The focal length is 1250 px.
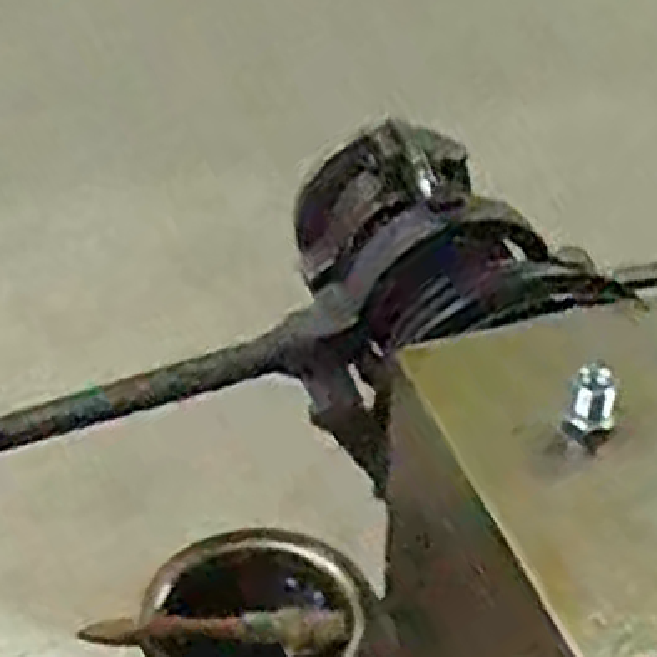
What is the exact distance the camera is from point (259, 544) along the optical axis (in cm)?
73.7

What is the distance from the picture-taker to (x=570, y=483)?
50.4cm

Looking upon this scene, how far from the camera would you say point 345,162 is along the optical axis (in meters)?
0.712

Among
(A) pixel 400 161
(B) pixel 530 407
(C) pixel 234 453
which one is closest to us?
(B) pixel 530 407

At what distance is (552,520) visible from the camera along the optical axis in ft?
1.656

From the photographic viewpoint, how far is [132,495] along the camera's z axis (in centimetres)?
167.8

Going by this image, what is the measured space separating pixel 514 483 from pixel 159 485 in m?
1.217

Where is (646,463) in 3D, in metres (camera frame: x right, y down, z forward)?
(0.126, 0.054, 0.496)

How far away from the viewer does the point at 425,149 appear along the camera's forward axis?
0.675 metres

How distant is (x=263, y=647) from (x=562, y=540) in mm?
246

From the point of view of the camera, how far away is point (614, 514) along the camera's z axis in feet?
1.650

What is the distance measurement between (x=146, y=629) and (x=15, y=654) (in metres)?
0.987

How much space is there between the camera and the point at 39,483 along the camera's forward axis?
1.648m

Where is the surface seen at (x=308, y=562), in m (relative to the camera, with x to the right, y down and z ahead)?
(-0.012, 0.138, 0.724)

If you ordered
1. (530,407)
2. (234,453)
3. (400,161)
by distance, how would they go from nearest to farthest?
(530,407)
(400,161)
(234,453)

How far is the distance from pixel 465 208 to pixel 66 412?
22.9cm

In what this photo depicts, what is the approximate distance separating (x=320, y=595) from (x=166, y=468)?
0.968m

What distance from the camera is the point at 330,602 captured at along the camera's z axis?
0.713 metres

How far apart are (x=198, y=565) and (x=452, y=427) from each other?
0.287 m

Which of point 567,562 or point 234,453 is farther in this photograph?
point 234,453

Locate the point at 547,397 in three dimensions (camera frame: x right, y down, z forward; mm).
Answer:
(86, 27, 496)

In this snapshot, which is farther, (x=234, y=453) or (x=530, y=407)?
(x=234, y=453)
